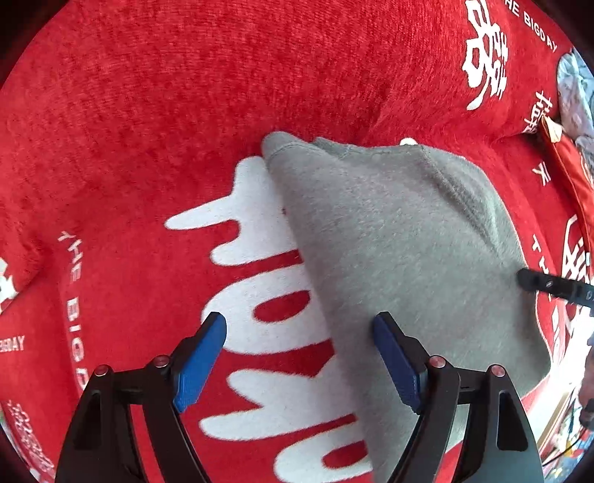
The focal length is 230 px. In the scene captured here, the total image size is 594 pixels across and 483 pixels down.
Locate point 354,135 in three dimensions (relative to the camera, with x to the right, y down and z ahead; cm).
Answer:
(6.3, -13.2, 22.4)

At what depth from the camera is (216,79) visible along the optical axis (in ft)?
0.414

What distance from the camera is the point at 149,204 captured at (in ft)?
0.660

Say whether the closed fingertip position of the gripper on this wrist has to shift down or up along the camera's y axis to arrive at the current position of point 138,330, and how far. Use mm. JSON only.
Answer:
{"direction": "down", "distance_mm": 41}

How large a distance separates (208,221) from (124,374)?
0.166 m

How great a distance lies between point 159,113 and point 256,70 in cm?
8.2

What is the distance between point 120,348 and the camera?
6.67 inches

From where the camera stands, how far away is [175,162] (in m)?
0.177

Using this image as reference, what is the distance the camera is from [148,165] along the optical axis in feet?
0.539

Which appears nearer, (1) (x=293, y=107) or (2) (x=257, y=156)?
(1) (x=293, y=107)

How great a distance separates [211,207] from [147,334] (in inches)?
5.56

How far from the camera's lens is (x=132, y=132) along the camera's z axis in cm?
12.8

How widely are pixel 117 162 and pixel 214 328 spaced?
0.561 feet

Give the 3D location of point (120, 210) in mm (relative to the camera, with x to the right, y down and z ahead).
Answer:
(-192, -47, 190)

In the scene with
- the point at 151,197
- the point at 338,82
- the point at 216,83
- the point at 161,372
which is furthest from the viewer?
the point at 151,197

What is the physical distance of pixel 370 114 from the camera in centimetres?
20.4

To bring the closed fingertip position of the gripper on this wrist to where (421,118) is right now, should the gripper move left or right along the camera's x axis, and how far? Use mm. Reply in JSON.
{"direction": "right", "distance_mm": 159}

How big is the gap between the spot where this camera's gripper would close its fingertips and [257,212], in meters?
0.111

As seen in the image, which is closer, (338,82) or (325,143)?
(338,82)

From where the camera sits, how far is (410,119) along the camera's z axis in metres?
0.225

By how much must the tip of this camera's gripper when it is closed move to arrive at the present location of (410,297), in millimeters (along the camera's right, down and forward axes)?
(72, -7, 0)

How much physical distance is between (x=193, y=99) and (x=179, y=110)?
14 millimetres

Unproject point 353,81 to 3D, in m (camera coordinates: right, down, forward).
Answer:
(0.051, -0.158, 0.162)

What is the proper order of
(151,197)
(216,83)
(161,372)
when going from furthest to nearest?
(151,197) > (216,83) > (161,372)

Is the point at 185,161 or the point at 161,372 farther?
the point at 185,161

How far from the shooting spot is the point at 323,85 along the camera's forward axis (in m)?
0.160

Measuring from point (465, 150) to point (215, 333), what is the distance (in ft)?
1.294
